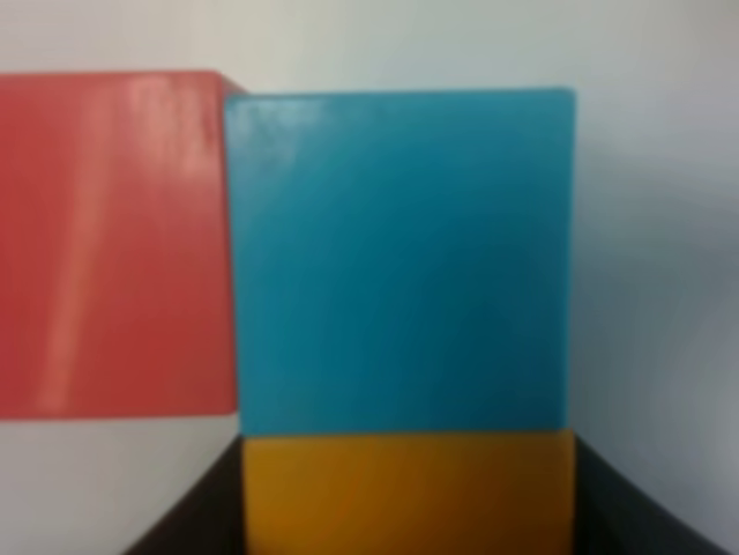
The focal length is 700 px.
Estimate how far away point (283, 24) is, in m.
0.117
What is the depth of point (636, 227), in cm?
12.0
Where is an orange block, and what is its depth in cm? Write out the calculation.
Pixel: (407, 494)
Endpoints: (246, 493), (573, 493)
Size in the image = 573 − 246 = 327 px
Physical size ≈ 4.1 cm
Distance = focal length × physical size / size in the image = 700 × 4.1 / 327 = 8.8 cm
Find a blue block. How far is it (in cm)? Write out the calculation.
Pixel: (401, 220)
Endpoints: (399, 94), (406, 430)
Size in the image = √((406 − 399)² + (430 − 94)²) = 336 px
Physical size ≈ 4.1 cm
Distance = focal length × physical size / size in the image = 700 × 4.1 / 336 = 8.5 cm
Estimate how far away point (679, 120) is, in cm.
11.6
